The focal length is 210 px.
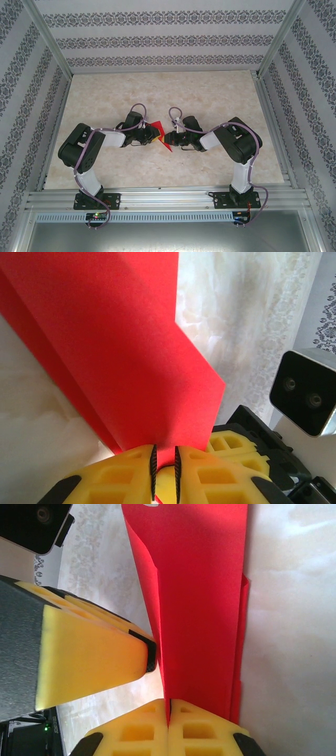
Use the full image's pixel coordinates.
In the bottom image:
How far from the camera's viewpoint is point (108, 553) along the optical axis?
0.220 m

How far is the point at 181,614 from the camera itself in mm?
97

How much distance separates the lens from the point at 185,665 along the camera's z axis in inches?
3.73

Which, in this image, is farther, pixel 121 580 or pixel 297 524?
pixel 121 580

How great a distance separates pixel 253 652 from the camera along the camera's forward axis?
0.254 ft

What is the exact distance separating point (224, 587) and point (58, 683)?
72 mm

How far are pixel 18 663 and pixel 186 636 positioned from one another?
0.065 m

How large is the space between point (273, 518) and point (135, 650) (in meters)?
0.071

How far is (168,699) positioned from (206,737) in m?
0.018

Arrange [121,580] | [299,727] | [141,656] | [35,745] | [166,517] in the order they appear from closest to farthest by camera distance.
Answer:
[299,727], [141,656], [166,517], [121,580], [35,745]

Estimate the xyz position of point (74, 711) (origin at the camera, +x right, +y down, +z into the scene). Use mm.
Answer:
(-134, 112, 292)

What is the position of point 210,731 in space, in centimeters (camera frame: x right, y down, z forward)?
(1.4, 3.3, 6.9)

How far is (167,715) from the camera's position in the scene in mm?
72

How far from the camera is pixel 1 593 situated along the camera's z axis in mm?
72

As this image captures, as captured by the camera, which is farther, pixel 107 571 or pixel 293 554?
pixel 107 571

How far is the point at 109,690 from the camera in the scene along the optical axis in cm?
19.0

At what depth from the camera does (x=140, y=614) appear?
152 millimetres
